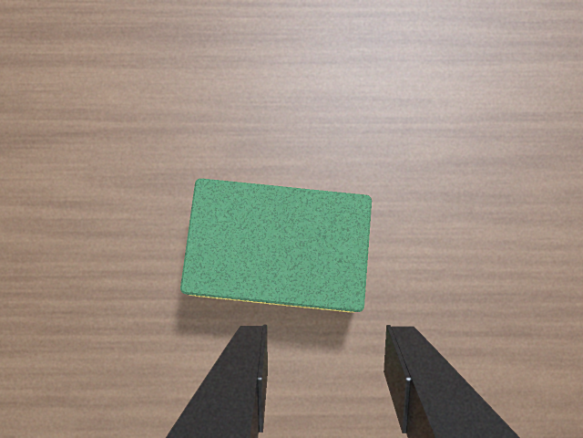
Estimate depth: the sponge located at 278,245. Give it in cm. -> 24.5 cm
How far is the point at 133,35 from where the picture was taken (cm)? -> 29.8 cm
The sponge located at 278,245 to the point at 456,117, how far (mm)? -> 133 mm
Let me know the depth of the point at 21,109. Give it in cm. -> 28.8 cm
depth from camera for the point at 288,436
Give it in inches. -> 10.2 in
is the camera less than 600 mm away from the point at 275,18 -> yep
